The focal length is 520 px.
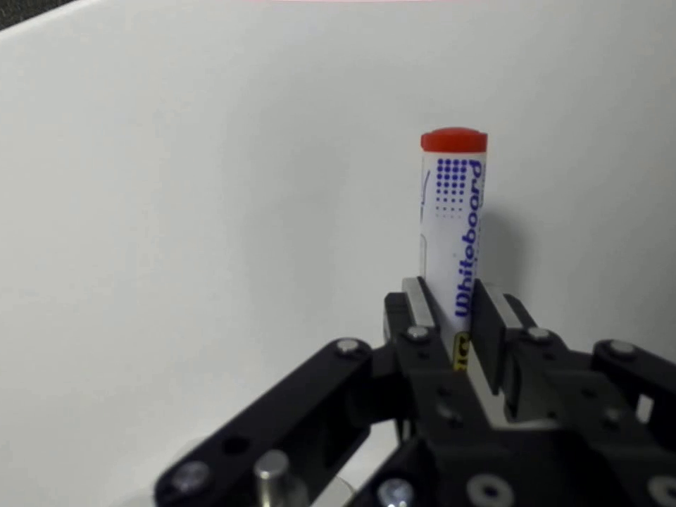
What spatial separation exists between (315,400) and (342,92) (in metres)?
0.131

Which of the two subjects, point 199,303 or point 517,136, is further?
point 199,303

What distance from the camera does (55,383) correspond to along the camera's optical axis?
23.4 cm

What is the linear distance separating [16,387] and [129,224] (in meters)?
0.094

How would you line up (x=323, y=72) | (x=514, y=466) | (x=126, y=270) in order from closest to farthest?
(x=514, y=466), (x=323, y=72), (x=126, y=270)

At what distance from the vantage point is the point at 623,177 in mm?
201

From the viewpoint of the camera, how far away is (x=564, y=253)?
209 millimetres

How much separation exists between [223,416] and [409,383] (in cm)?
15.1

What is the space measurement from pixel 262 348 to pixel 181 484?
5.60 inches

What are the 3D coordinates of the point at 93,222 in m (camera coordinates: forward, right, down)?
(0.215, -0.099, -0.012)

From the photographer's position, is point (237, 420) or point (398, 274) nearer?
point (237, 420)

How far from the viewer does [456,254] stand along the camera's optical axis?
0.157 metres

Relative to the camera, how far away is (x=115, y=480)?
0.245m

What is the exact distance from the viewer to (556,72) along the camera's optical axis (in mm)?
192

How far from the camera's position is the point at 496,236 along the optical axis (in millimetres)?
209

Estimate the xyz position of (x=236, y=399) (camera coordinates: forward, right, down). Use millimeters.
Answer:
(232, -45, 65)

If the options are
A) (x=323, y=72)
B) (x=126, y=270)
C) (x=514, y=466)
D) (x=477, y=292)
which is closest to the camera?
(x=514, y=466)

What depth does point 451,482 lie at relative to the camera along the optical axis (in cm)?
7.7

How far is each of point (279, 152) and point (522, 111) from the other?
0.095 m

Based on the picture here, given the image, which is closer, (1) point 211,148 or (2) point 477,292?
(2) point 477,292

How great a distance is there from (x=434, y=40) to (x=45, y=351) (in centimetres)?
20.7

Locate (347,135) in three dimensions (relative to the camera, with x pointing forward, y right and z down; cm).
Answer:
(20.2, 0.4, -4.6)

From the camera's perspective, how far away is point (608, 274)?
8.28 inches
